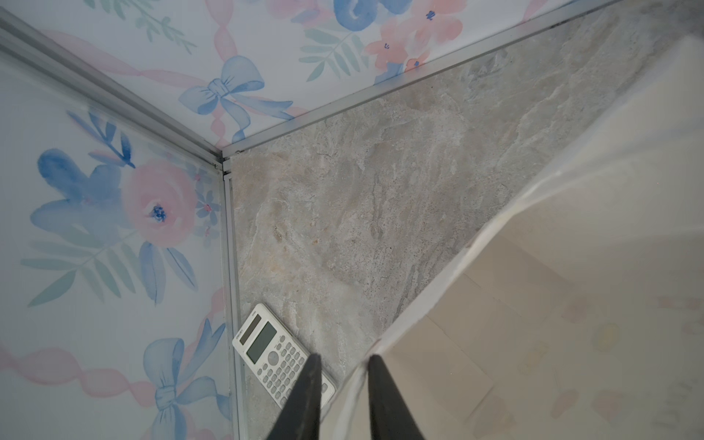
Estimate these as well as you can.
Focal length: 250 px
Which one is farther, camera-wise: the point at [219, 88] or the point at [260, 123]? the point at [260, 123]
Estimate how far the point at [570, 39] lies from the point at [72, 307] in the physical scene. about 699 mm
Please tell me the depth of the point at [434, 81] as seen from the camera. about 387 mm
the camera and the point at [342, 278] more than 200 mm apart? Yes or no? yes
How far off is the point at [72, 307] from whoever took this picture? about 276 mm
